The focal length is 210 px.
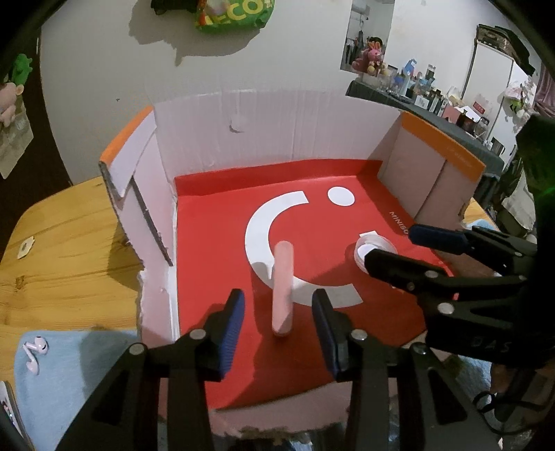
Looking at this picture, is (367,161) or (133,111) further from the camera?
(133,111)

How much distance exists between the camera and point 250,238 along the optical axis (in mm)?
186

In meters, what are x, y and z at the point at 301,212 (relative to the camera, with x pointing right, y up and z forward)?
(0.024, 0.029, 0.213)

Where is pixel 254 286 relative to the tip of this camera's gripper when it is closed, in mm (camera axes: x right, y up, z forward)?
(-18, 0, 27)

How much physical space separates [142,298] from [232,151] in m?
0.157

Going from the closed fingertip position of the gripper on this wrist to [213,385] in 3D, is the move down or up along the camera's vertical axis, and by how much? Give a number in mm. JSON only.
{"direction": "down", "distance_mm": 55}

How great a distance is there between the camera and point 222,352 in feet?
0.242

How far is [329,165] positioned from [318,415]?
24.3 centimetres

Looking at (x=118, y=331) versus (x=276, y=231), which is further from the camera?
(x=276, y=231)

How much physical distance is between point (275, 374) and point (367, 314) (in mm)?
81

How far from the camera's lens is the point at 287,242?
146mm

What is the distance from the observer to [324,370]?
117 mm

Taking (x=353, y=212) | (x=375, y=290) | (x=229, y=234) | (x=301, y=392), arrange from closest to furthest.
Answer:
(x=301, y=392) < (x=375, y=290) < (x=229, y=234) < (x=353, y=212)

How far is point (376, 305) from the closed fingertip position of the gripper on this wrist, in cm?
8.2

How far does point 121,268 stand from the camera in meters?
0.160

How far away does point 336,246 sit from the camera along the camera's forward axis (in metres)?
0.189

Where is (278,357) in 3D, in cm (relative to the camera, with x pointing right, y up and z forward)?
(0.0, -7.5, 12.2)

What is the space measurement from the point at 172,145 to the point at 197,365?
18.2 cm

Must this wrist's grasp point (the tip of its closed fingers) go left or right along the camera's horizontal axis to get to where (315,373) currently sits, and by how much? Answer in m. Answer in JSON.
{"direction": "right", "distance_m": 0.024}

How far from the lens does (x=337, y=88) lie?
0.998 meters

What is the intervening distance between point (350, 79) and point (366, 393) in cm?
142.0

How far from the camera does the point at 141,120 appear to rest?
0.107 metres

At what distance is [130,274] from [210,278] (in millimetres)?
81

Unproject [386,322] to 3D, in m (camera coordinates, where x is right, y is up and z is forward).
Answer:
(0.084, -0.063, 0.141)

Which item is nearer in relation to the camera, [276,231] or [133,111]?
[276,231]

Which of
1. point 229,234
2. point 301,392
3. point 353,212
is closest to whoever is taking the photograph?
point 301,392

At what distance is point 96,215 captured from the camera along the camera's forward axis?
0.655 ft
